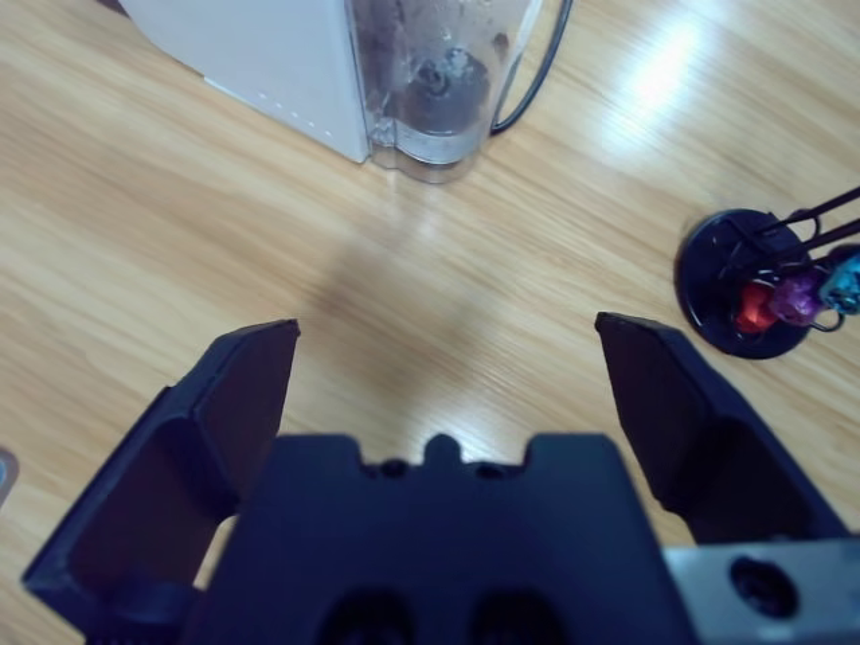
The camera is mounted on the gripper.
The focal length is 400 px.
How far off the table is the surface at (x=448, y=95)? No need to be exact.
It's 9 cm up.

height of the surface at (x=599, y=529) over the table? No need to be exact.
Its height is 22 cm.

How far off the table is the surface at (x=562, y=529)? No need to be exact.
Its height is 22 cm.

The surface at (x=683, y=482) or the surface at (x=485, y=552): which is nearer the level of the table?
It's the surface at (x=683, y=482).

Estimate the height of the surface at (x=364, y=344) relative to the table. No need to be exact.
It's 0 cm up.

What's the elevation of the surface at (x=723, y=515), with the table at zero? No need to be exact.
It's 19 cm up.

